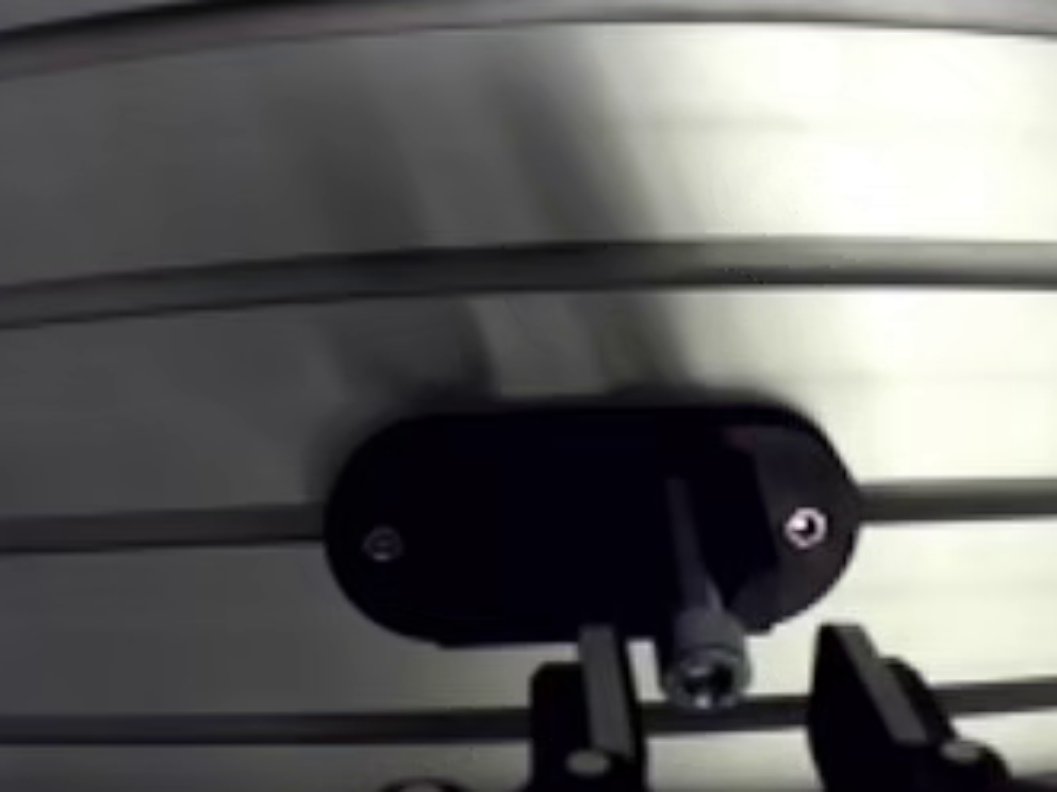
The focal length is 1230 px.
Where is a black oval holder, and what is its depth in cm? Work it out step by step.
Location: (502, 534)
Edges: (324, 519), (857, 526)
Size in pixels = √((857 - 324)² + (526 - 519)²) = 533 px
Actual size ≈ 10.3 cm
Depth = focal length × actual size / size in pixels = 1230 × 10.3 / 533 = 23.8 cm
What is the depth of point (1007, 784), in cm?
13.1
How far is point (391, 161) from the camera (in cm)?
21.1
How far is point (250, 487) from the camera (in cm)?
24.0
